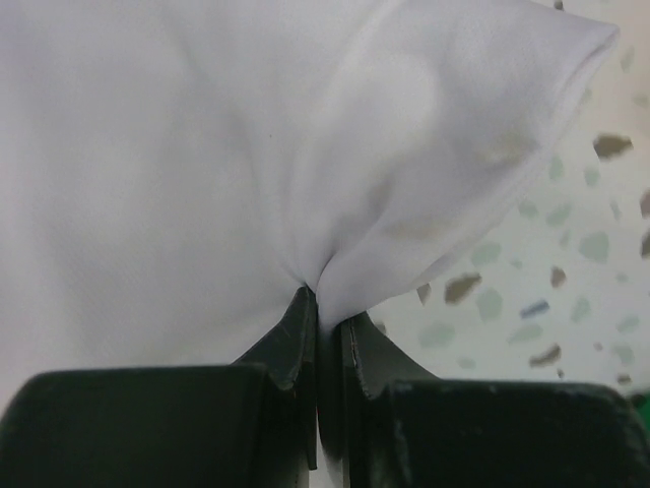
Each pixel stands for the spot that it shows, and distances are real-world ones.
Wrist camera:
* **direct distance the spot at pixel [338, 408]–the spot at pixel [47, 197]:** 0.129 metres
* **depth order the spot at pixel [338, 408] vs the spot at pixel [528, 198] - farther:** The spot at pixel [528, 198]
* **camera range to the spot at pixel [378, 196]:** 0.142 metres
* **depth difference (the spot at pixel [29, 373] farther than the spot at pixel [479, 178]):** 0.031 metres
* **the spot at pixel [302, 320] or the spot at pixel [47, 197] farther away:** The spot at pixel [47, 197]
